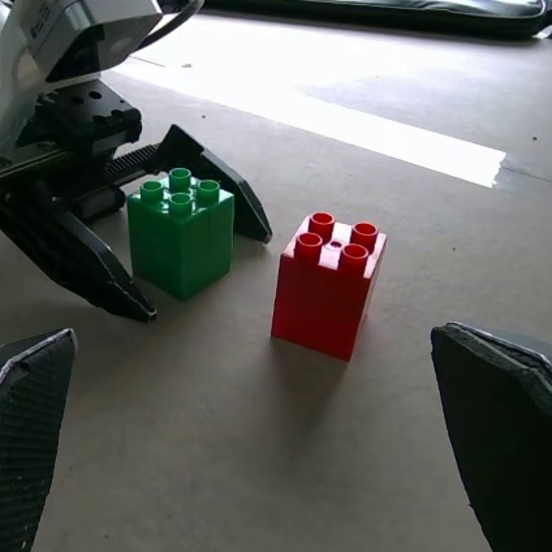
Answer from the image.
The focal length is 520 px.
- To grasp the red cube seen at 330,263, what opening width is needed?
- 0.032 metres
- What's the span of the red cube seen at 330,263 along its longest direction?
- 0.048 metres
